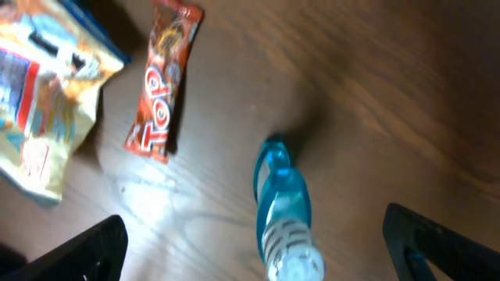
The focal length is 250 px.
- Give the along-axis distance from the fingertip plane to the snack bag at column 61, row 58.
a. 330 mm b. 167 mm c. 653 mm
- b
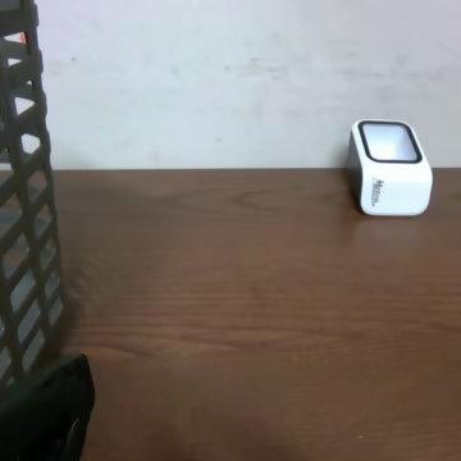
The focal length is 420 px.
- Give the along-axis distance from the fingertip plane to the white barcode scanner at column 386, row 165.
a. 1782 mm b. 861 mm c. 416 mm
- c
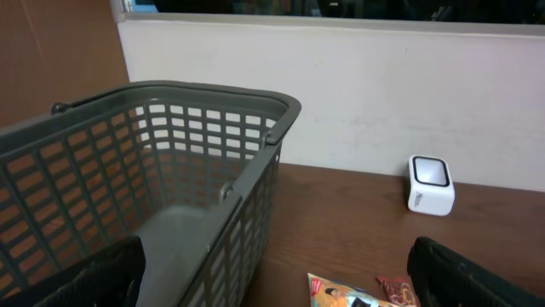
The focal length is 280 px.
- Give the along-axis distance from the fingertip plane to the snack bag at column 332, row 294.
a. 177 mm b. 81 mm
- a
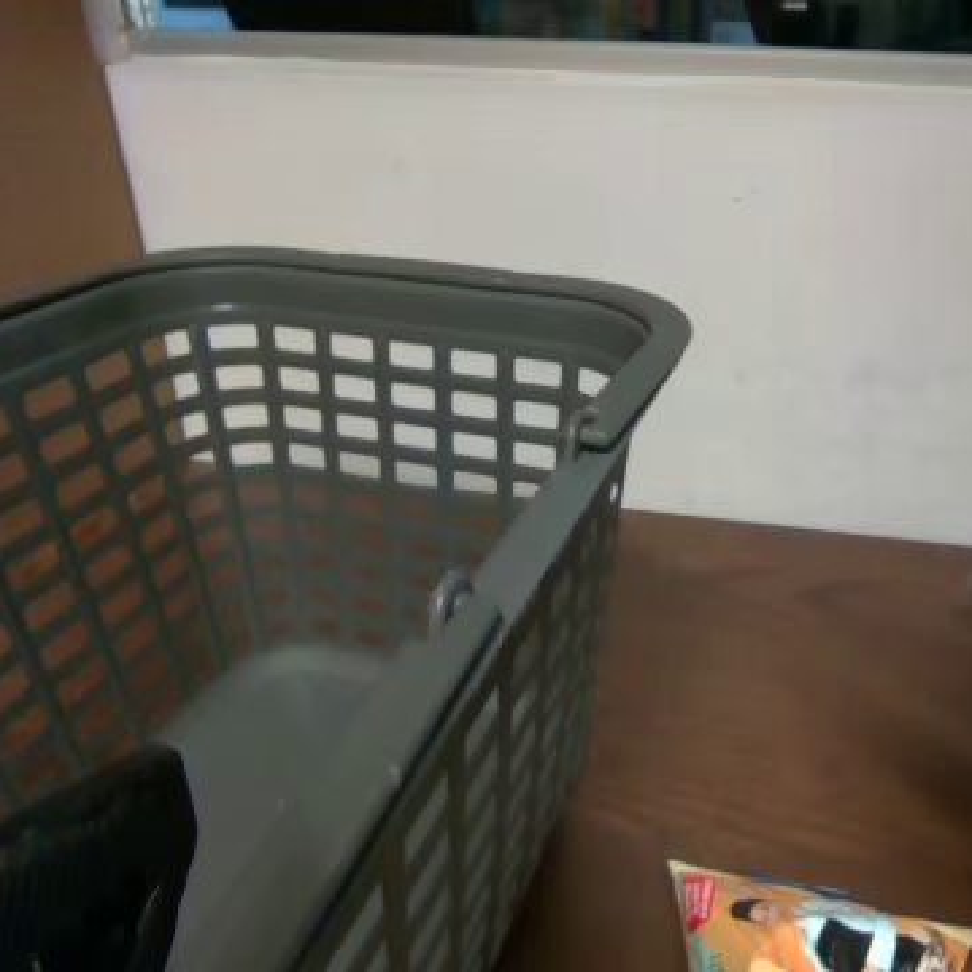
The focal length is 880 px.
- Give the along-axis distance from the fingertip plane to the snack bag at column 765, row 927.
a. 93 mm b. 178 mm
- b
